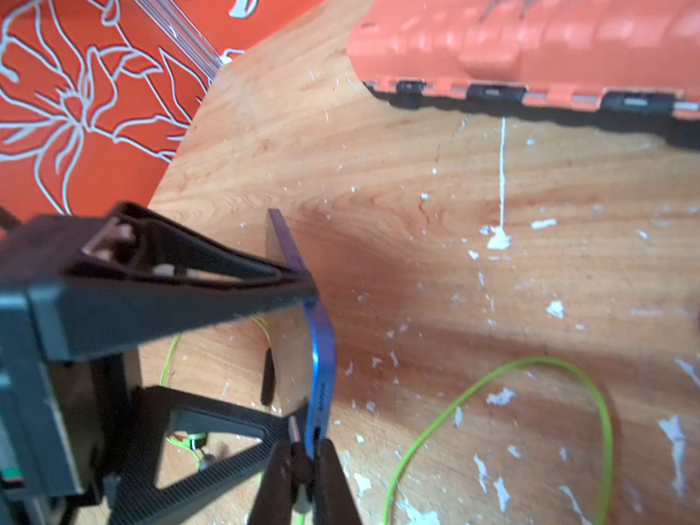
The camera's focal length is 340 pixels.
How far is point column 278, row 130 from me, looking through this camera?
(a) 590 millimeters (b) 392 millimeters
b

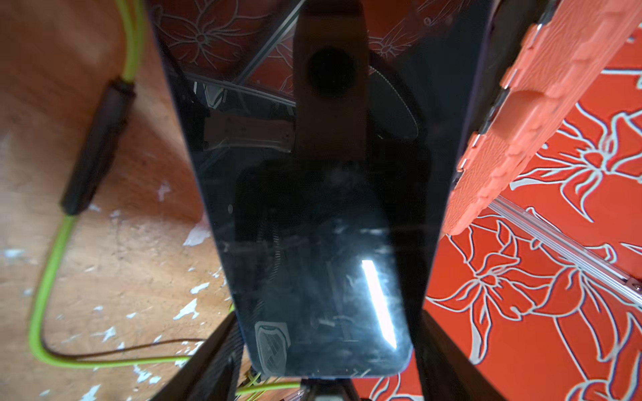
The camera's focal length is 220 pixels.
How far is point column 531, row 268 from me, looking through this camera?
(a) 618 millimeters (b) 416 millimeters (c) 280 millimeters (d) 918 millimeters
a

